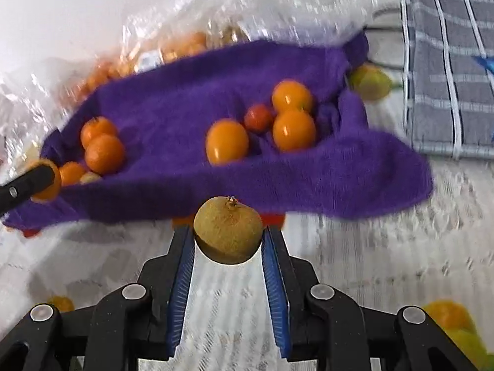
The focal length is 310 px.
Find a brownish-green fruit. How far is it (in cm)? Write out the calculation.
Position in the image: (228, 230)
Edge pixels: (196, 213), (258, 249)
Apparent size = sqrt((258 - 196)^2 + (249 - 213)^2) = 72 px
Physical size: about 2.8 cm
Depth = focal length * physical size / apparent size = 310 * 2.8 / 72 = 12.1 cm
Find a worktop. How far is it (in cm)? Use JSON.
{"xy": [395, 265], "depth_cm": 13.6}
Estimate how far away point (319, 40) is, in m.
0.274
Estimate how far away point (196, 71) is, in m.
0.364
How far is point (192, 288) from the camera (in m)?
0.172
